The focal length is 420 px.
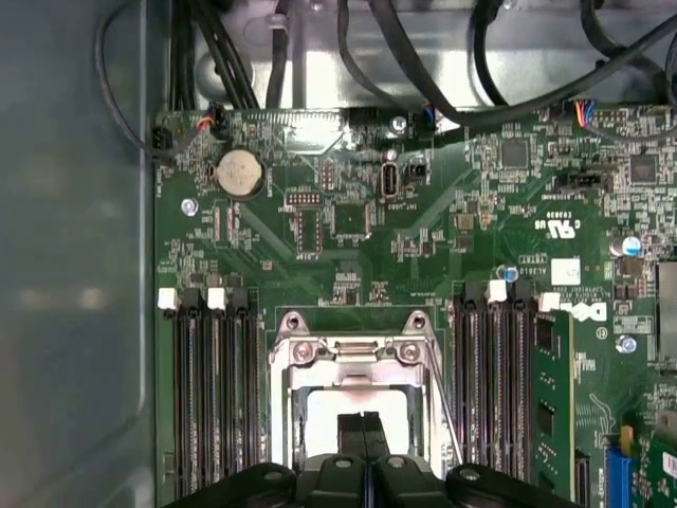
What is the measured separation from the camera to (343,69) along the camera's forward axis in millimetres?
203

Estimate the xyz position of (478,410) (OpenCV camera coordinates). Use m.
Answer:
(0.062, 0.067, 0.183)

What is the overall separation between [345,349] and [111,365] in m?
0.09

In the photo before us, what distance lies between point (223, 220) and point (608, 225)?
0.17 meters

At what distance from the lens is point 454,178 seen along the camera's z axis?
0.616 ft

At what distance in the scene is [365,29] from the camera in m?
0.20

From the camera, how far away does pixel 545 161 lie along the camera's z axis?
18.7cm

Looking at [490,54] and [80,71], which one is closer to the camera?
[80,71]

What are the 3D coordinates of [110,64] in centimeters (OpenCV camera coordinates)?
(-8.6, -7.4, 15.8)

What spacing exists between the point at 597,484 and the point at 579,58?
197 millimetres

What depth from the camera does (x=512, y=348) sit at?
182mm

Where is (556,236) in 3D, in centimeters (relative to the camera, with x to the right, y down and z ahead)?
(9.9, -1.0, 18.7)

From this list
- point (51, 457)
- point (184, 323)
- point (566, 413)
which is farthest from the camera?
point (184, 323)

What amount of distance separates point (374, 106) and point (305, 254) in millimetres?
72

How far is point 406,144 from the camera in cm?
18.8

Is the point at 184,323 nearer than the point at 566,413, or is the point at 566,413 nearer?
the point at 566,413

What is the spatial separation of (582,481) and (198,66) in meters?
0.26

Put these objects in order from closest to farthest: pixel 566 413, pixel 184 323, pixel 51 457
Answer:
pixel 51 457, pixel 566 413, pixel 184 323

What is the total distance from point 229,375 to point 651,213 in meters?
0.20

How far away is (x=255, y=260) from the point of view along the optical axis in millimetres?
188

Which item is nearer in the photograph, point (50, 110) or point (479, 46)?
point (50, 110)

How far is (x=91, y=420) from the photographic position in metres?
0.14

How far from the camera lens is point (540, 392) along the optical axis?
0.17 meters
